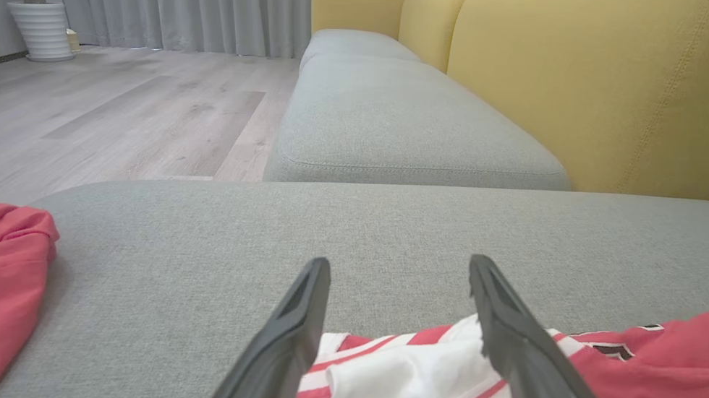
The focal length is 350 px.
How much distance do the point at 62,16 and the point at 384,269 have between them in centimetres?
359.8

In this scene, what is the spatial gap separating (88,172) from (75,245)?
46.18 inches

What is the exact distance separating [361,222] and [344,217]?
0.060 feet

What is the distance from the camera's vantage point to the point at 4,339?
202mm

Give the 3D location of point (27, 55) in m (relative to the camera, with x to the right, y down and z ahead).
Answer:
(-2.384, -1.047, 2.844)

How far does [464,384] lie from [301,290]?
0.347 ft

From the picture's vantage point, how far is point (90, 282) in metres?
0.262

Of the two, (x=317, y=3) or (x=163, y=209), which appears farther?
(x=317, y=3)

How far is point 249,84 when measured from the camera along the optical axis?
254.1cm

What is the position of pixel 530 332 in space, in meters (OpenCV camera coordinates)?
(0.038, 0.029, 0.069)

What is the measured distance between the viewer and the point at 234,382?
64 millimetres

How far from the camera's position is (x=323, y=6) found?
2701mm

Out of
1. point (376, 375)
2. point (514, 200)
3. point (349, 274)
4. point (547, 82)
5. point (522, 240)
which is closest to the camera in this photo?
point (376, 375)

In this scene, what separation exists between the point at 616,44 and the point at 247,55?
351.0 cm

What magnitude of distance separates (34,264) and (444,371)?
26.3 cm

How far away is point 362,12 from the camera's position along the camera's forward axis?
267.0cm

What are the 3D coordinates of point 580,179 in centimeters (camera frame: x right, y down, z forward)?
(45.4, -4.2, 66.6)

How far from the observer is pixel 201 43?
358.1 centimetres

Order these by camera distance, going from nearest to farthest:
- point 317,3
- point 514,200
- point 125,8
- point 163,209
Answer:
point 163,209
point 514,200
point 317,3
point 125,8

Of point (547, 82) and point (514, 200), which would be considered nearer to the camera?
point (514, 200)

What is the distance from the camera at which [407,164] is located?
23.29 inches

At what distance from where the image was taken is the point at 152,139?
5.075 feet

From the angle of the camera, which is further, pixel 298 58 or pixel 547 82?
pixel 298 58
